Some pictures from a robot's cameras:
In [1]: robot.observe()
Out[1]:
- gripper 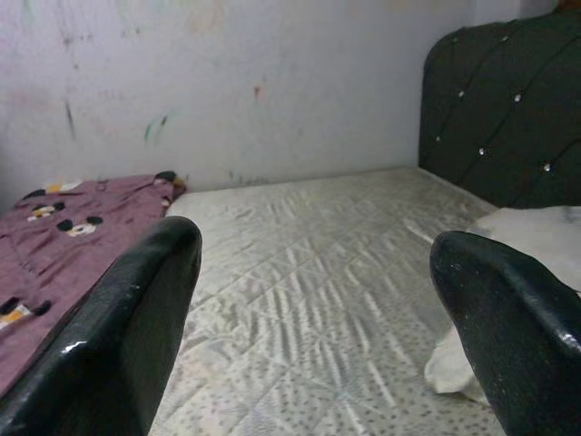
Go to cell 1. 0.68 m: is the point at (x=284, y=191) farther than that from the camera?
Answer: yes
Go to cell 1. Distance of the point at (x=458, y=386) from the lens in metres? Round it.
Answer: About 0.53 m.
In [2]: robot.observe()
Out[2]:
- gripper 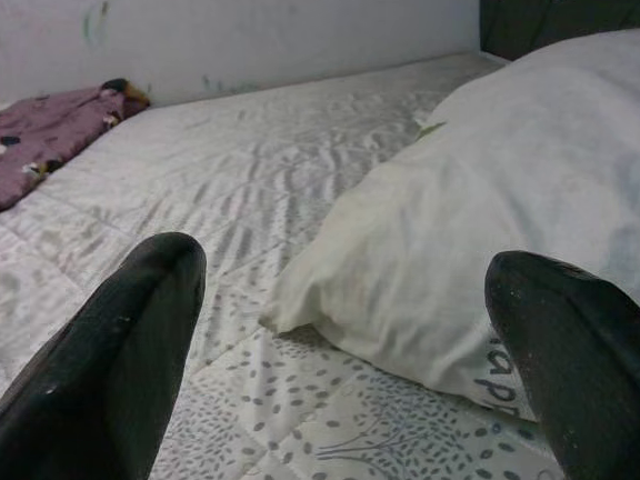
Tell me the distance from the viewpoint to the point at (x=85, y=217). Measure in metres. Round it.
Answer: Somewhere near 0.70 m.
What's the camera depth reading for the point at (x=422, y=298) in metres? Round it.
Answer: Somewhere near 0.26 m.
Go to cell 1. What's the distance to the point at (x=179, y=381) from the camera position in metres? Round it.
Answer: I'd estimate 0.62 m.
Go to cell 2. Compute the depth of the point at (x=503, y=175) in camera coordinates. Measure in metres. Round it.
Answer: Around 0.26 m.
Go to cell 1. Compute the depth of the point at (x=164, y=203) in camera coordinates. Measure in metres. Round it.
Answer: That's 1.35 m.
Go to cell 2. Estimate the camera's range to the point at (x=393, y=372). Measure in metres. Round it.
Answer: That's 0.31 m.
